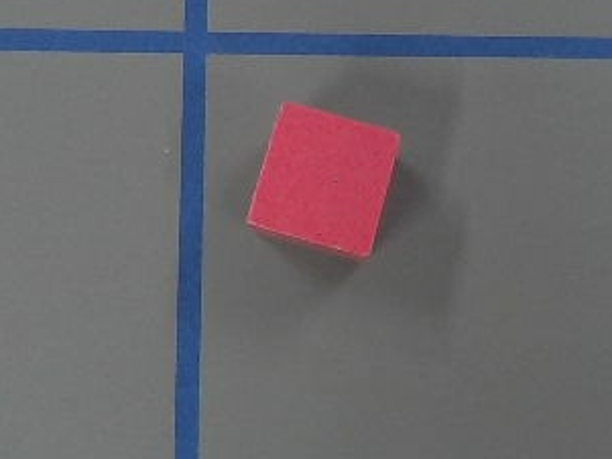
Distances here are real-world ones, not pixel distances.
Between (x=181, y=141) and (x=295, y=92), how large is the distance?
5.5 cm

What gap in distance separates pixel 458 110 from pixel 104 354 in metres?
0.188

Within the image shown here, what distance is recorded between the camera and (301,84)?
0.422 metres

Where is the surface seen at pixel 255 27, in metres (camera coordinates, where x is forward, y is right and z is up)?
(0.423, -0.023, 0.091)

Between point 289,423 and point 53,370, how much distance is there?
0.337 ft

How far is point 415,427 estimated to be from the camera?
1.356 feet

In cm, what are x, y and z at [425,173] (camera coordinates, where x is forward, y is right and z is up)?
(41.9, 5.4, 2.5)

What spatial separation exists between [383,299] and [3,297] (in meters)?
0.163

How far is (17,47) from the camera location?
1.387ft

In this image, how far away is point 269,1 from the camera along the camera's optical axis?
424 millimetres

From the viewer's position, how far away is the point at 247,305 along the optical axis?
41.7 centimetres

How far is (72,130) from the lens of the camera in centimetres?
42.2

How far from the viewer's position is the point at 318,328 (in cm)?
41.6

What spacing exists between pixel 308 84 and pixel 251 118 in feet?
0.098

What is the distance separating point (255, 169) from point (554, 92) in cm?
14.0

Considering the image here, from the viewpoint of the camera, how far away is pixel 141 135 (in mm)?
421

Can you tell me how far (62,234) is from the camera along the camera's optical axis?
41.9cm

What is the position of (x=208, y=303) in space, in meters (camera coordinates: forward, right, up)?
(0.417, -0.042, -0.032)
